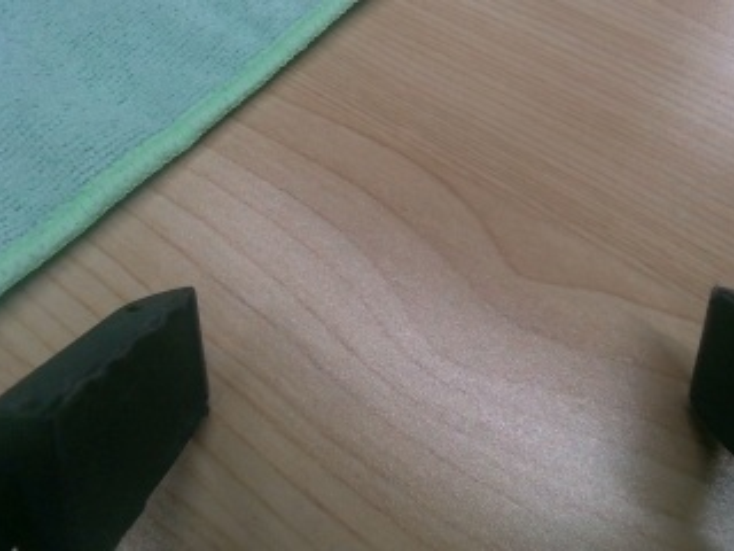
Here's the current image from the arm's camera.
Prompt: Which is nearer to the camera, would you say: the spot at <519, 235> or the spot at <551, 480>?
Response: the spot at <551, 480>

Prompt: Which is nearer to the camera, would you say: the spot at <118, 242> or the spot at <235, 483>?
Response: the spot at <235, 483>

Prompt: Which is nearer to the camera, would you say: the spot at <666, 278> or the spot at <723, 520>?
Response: the spot at <723, 520>

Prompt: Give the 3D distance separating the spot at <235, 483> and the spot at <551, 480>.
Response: 5.7 centimeters

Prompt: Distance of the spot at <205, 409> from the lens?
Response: 9.6 centimeters

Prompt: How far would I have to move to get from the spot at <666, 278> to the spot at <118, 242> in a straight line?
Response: 12.2 centimeters

